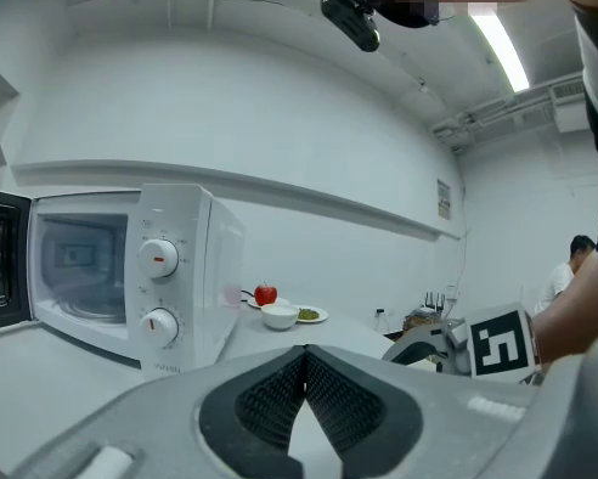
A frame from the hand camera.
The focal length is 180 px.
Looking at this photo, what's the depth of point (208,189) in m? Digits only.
1.36
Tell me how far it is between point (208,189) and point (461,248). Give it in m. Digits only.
3.76
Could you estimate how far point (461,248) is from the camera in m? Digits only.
2.54
